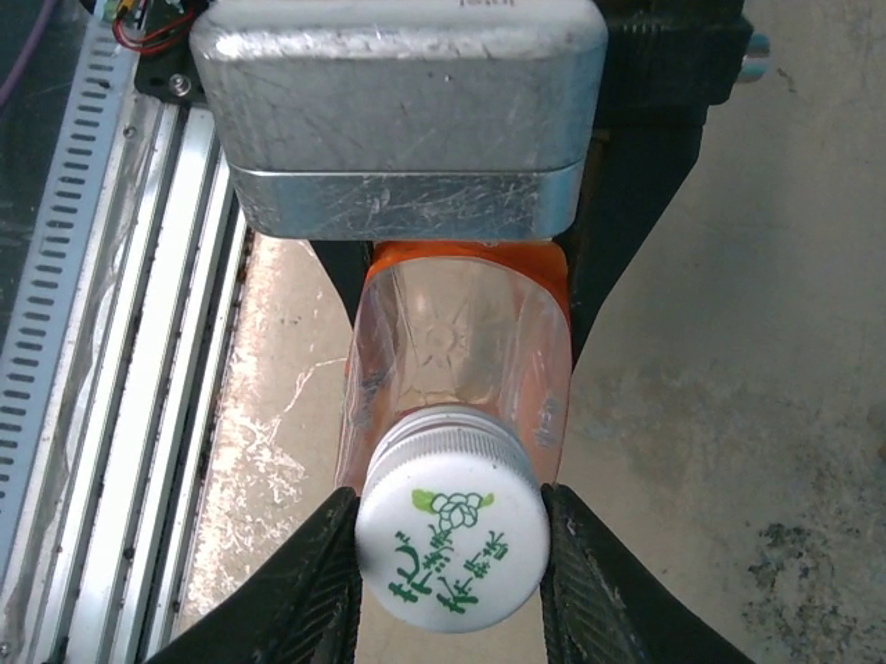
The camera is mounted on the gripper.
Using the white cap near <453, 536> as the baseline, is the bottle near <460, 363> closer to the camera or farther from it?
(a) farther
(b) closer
a
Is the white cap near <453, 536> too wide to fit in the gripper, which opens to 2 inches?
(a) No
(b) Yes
a
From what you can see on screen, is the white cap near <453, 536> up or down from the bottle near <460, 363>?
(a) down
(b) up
a
